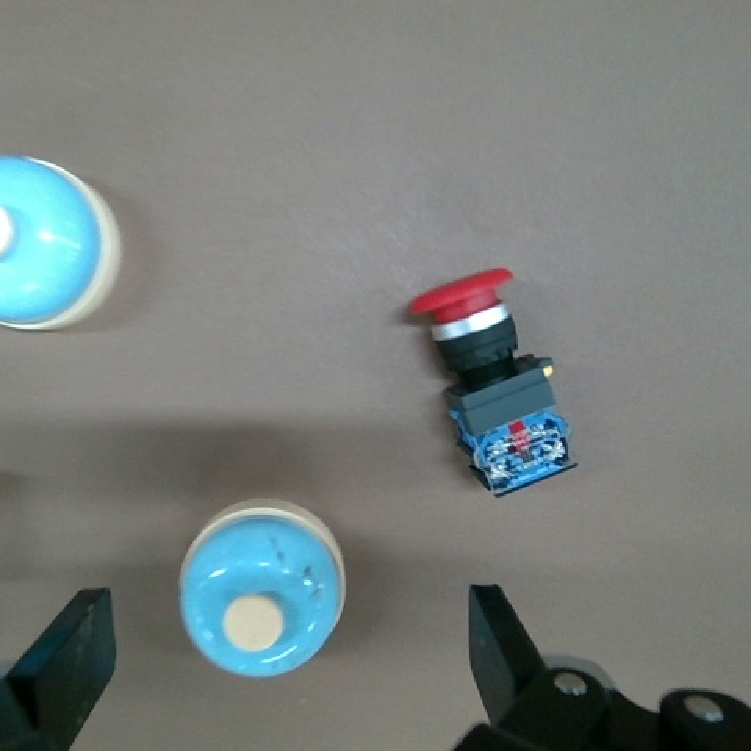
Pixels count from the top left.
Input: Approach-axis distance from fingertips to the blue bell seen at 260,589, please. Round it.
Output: 4 cm
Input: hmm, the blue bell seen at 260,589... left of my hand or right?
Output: left
